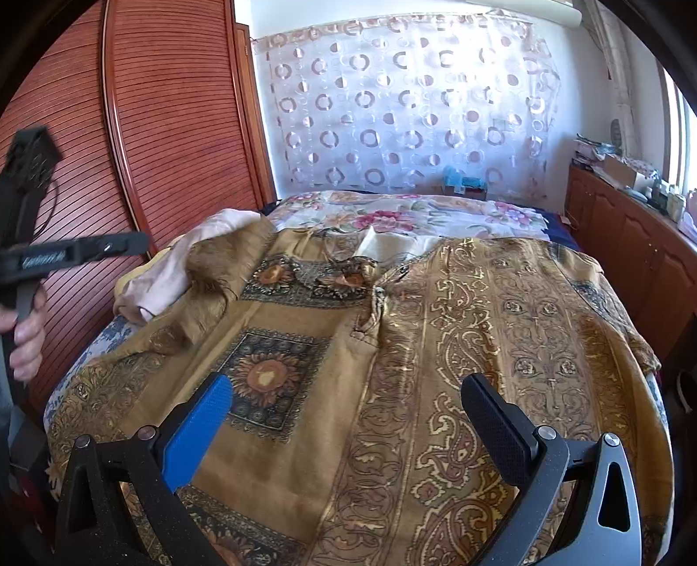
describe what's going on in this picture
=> this is a bedroom with a large gold-brown patterned cloth spread over the bed, and an open gripper in the foreground. a hand holding another dark device shows at the left edge, in front of reddish wood slatted panels. at the back there's a sheer curtain with a circle pattern, and a wooden cabinet with clutter on top runs along the right.
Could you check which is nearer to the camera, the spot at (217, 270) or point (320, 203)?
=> The spot at (217, 270).
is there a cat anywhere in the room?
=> no, there's no cat in view
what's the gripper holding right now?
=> it isn't holding anything; its jaws are open and empty.
